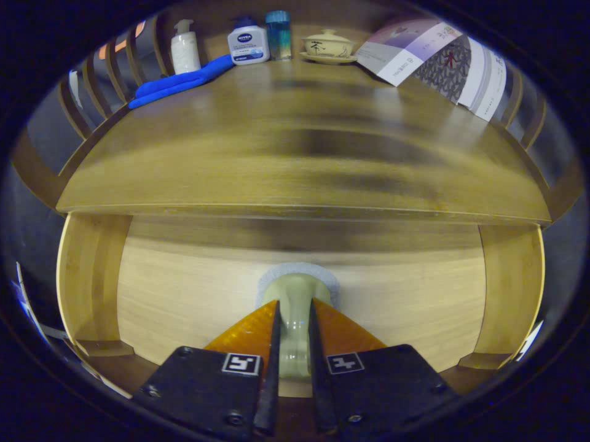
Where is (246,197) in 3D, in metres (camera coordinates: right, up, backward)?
(-0.021, 0.012, -0.083)

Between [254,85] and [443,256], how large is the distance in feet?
0.955

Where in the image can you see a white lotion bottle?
(247, 43)

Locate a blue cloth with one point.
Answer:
[177, 83]

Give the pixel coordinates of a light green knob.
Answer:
[295, 301]

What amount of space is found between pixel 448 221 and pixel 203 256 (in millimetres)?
197

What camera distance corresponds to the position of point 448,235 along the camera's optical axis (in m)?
0.181

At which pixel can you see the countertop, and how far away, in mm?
(297, 147), 98 mm

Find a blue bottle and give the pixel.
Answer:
(278, 34)

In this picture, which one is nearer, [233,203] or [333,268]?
[233,203]

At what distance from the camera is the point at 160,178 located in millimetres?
92

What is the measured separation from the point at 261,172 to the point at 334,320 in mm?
100

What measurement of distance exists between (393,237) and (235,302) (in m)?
0.165

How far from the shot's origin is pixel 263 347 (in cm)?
7.2

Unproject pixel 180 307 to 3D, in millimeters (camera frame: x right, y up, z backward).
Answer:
(-108, -93, -146)

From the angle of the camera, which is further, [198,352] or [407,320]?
[407,320]

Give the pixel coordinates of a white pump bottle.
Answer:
(185, 53)

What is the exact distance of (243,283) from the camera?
16.2 centimetres

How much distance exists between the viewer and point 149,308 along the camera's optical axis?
5.52 inches

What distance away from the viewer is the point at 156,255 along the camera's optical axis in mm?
169

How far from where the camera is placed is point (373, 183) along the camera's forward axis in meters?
0.086

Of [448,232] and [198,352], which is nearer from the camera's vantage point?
[198,352]

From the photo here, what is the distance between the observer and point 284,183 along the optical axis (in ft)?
0.284
